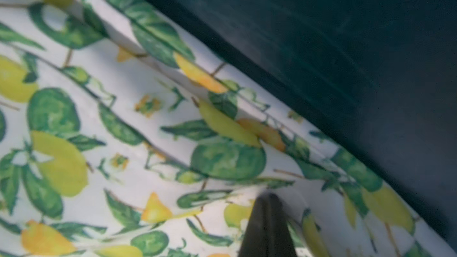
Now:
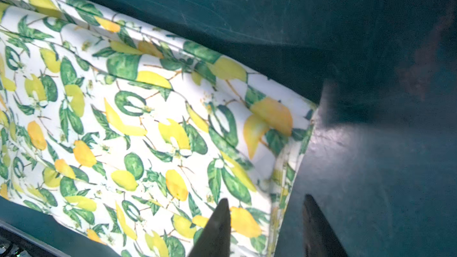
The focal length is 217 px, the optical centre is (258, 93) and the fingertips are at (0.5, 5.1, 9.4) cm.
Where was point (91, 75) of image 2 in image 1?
[137, 155]
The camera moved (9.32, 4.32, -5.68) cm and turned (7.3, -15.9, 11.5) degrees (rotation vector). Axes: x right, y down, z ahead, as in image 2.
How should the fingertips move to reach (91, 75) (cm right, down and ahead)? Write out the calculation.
Match in image 1: (137, 155)
Lens distortion: small
With the camera's turn undone = (137, 155) rotated by (-7.3, 15.9, -11.5) degrees = (219, 195)
Parallax in x = 219 - 91 = 128 px
Pixels from centre = 219 - 258 = -39 px
Depth = (focal length * move right - pixels from centre * move ahead) / parallax = (217 * 9.32 - (-39) * (-5.68)) / 128 = (2022.44 - 221.52) / 128 = 1800.92 / 128 = 14.1 cm
Right of the camera = (x - centre x) * depth / focal length = (91 - 258) * 14.1 / 217 = -10.9 cm
Down from the camera = (y - centre y) * depth / focal length = (75 - 93) * 14.1 / 217 = -1.2 cm
Offset = (right, down, depth) - fingertips = (-10.9, -1.2, 14.1) - (0.5, 5.1, 9.4) = (-11.4, -6.3, 4.7) cm
Is that point where the fingertips would close? no
